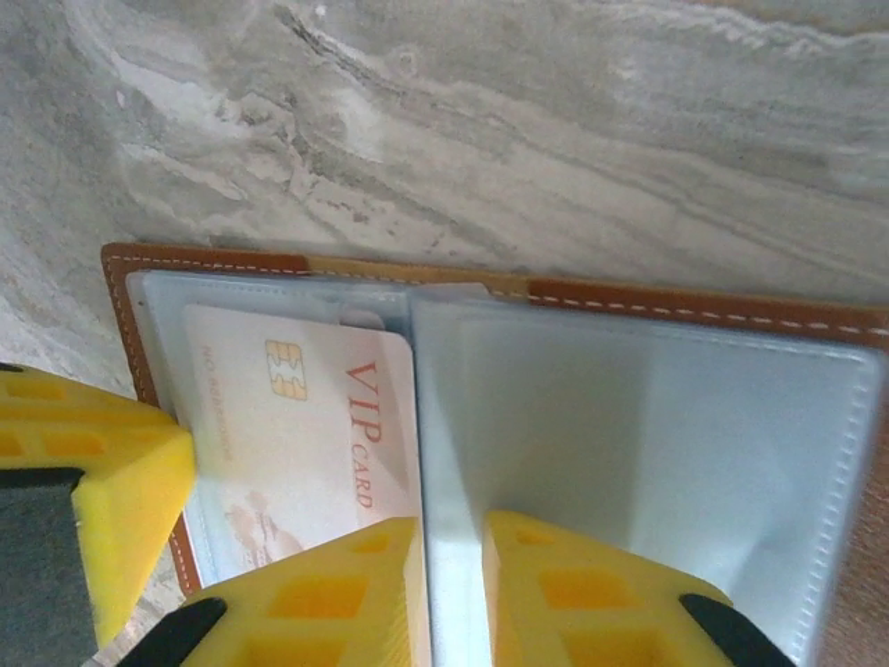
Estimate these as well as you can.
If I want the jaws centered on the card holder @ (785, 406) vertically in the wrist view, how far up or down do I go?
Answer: 33 millimeters up
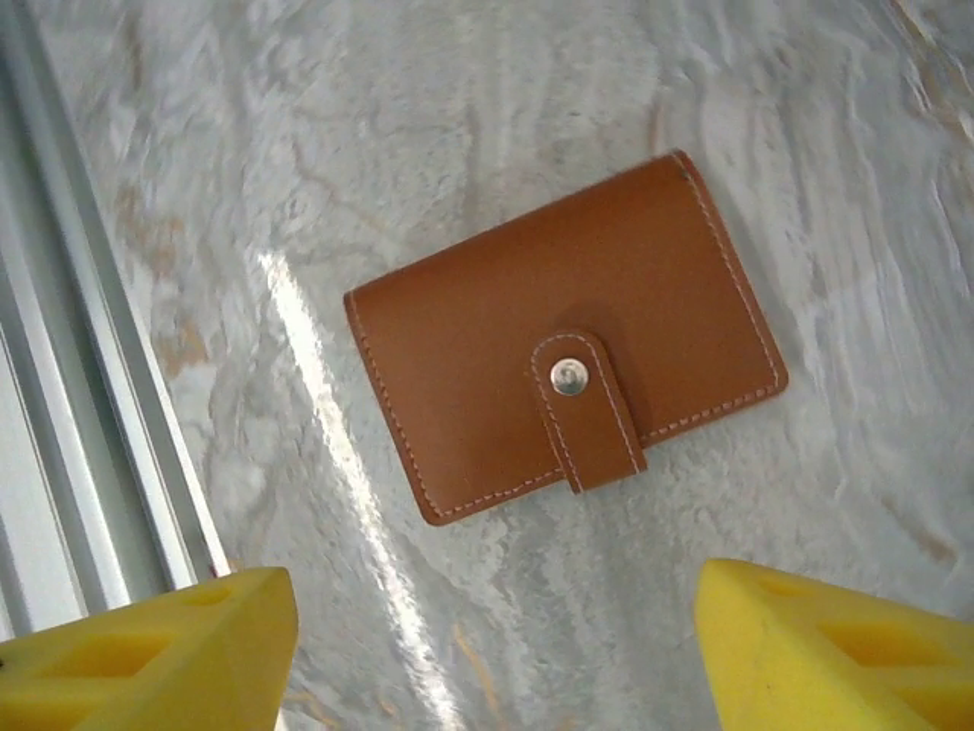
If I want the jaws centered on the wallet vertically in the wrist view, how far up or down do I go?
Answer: 14 millimeters up
